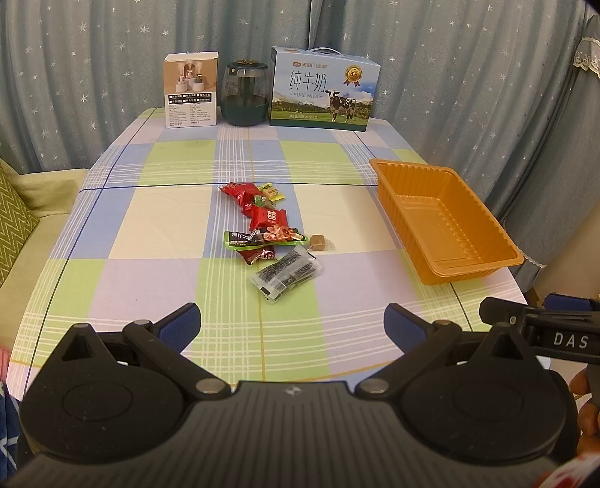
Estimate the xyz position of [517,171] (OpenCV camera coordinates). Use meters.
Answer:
(1.171, -0.342, 1.078)

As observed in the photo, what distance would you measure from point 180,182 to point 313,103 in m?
0.403

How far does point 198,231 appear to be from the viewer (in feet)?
1.328

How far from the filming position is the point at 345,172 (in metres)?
0.566

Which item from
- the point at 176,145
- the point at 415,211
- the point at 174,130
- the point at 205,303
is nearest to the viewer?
the point at 205,303

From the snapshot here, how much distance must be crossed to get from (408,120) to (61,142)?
4.569 ft

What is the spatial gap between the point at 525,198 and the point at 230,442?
156.1cm

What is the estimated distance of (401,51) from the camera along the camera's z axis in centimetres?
73.6

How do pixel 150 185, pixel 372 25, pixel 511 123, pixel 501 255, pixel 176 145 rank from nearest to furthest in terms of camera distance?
pixel 501 255, pixel 150 185, pixel 176 145, pixel 372 25, pixel 511 123

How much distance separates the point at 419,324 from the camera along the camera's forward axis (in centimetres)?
9.7

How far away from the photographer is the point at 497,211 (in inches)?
49.64

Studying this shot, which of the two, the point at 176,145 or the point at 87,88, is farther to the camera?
the point at 87,88

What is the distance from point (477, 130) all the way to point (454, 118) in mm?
134

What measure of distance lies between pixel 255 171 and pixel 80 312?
0.395 meters

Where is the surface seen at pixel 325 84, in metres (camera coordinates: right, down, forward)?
(0.083, -0.389, 0.635)

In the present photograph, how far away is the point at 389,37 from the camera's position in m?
0.702

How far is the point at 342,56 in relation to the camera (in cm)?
60.8

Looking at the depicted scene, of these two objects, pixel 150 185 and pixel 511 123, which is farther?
pixel 511 123

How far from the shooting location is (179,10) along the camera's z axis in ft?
1.890

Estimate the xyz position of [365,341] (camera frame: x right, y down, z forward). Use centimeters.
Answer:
(8.7, 12.5, 31.0)

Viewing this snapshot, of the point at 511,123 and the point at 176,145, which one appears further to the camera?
the point at 511,123

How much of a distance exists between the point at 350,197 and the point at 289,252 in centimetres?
20.0

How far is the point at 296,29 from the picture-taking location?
2.082 ft
